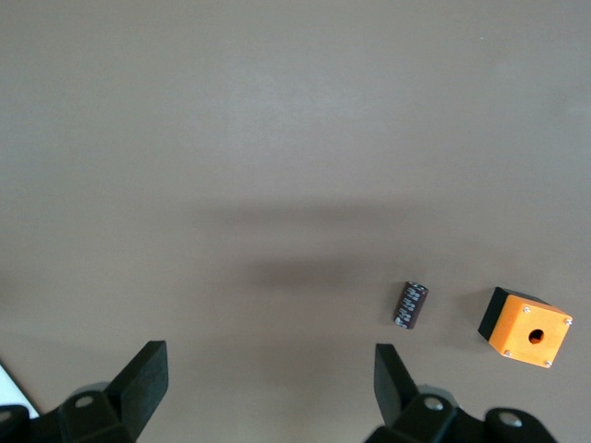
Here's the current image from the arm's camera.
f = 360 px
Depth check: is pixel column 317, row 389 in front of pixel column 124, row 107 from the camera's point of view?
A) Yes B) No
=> B) No
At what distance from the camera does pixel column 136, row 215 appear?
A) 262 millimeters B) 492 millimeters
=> B) 492 millimeters
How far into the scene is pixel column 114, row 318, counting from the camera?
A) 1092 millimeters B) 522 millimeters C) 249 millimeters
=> B) 522 millimeters
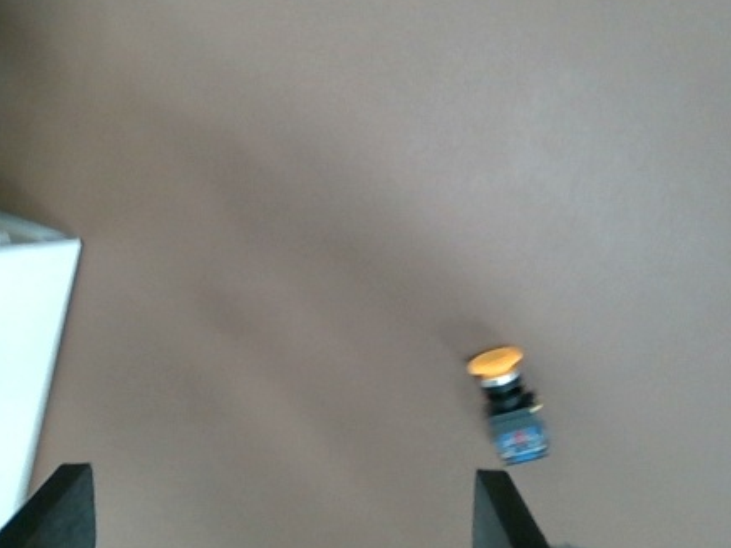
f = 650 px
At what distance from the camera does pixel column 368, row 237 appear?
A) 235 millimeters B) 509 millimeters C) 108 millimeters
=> B) 509 millimeters
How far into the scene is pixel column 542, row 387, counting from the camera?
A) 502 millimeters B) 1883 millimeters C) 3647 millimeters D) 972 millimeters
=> A) 502 millimeters
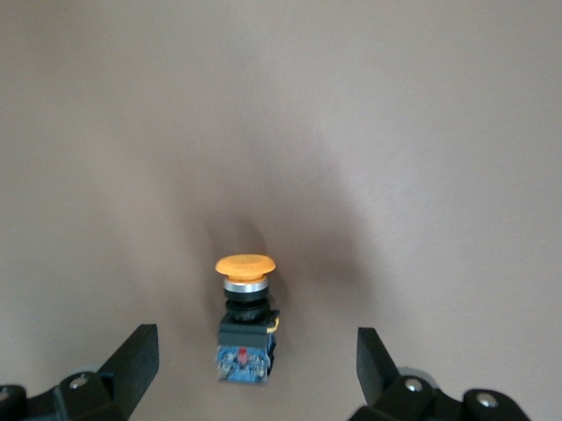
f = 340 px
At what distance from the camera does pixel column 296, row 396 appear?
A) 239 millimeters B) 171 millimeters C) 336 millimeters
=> A) 239 millimeters
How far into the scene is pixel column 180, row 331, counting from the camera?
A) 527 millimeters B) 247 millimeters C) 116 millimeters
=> B) 247 millimeters
